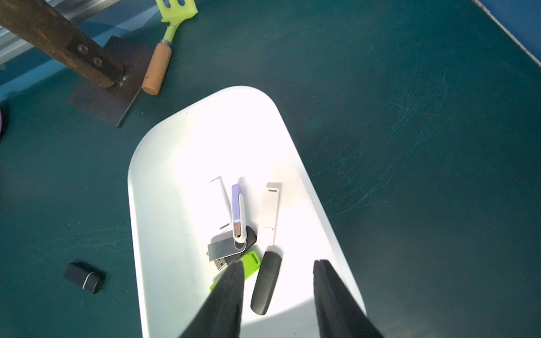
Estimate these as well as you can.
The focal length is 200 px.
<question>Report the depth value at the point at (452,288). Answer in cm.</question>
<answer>18.0</answer>
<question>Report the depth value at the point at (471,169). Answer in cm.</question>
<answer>20.3</answer>
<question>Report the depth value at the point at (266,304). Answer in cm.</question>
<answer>20.5</answer>
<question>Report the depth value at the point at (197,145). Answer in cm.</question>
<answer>25.6</answer>
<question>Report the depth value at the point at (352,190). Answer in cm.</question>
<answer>22.1</answer>
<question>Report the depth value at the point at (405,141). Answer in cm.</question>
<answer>22.4</answer>
